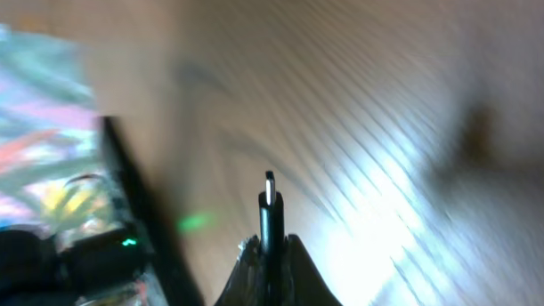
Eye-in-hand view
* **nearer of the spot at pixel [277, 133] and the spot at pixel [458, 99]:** The spot at pixel [458, 99]
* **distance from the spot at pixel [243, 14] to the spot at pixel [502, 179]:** 16 cm
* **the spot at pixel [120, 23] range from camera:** 35 cm
